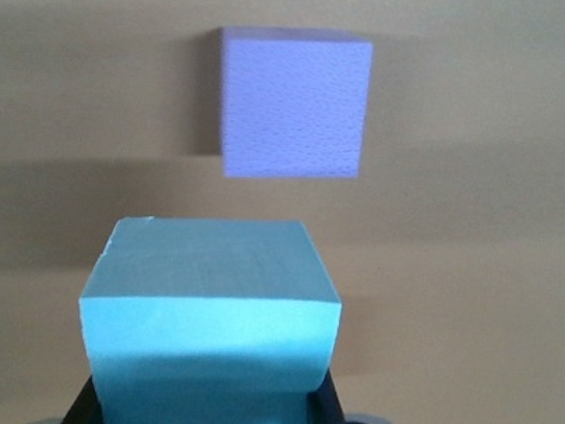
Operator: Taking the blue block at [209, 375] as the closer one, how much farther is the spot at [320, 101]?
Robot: Approx. 9 centimetres.
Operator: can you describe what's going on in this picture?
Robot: a light blue block is at the bottom of the view, with dark gripper parts showing on either side of it. beyond it, a purple block sits on a plain brownish surface with soft shadows across it.
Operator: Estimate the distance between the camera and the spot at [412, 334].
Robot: Approx. 36 centimetres.
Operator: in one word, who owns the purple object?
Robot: unknown
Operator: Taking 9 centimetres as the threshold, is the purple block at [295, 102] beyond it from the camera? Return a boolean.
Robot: True
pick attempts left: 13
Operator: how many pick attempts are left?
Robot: there are 13 pick attempts left.
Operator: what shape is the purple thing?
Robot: it's shaped like a cube.
